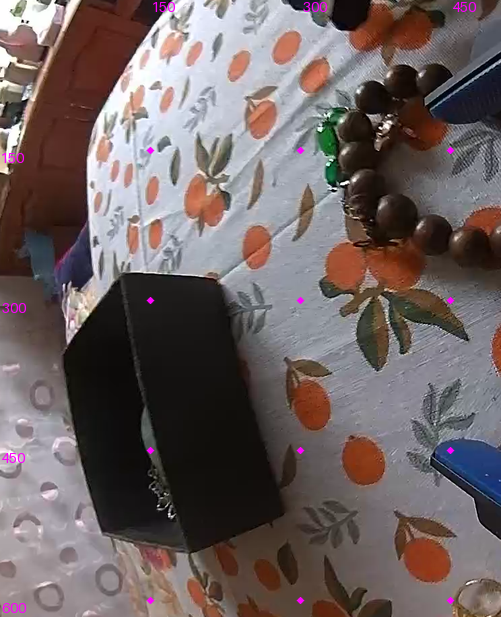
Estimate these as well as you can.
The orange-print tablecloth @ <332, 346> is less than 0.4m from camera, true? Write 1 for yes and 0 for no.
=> 1
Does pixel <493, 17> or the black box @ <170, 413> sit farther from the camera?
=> That's the black box @ <170, 413>.
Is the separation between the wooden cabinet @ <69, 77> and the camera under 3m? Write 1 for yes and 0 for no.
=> 1
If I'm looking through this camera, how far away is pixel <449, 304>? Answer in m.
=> Maybe 0.126m.
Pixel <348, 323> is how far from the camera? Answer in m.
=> It's 0.157m away.
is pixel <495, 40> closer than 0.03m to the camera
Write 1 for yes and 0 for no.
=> 0
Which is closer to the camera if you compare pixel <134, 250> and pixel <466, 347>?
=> Pretty sure it's pixel <466, 347>.
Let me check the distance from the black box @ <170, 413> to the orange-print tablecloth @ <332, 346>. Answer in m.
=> roughly 0.073m
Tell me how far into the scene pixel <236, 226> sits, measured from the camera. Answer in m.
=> Around 0.211m.
